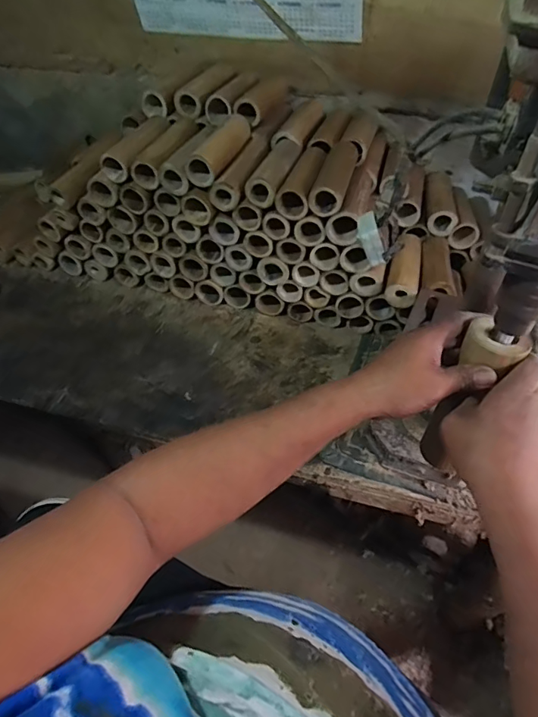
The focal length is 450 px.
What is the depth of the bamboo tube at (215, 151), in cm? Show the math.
Edges: (245, 118), (190, 182)
Physical span ≈ 14.5 cm
Apparent span = sqrt((245 - 190)^2 + (182 - 118)^2) = 84 px
Depth = focal length * physical span / apparent span = 450 * 14.5 / 84 = 77.7 cm
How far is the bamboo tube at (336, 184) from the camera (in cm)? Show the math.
Edges: (348, 141), (319, 217)
Physical span ≈ 13.7 cm
Apparent span = sqrt((348 - 319)^2 + (217 - 141)^2) = 81 px
Depth = focal length * physical span / apparent span = 450 * 13.7 / 81 = 76.1 cm
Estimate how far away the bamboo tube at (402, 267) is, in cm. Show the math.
Edges: (413, 235), (396, 308)
Physical span ≈ 13.6 cm
Apparent span = sqrt((413 - 396)^2 + (308 - 235)^2) = 75 px
Depth = focal length * physical span / apparent span = 450 * 13.6 / 75 = 81.6 cm
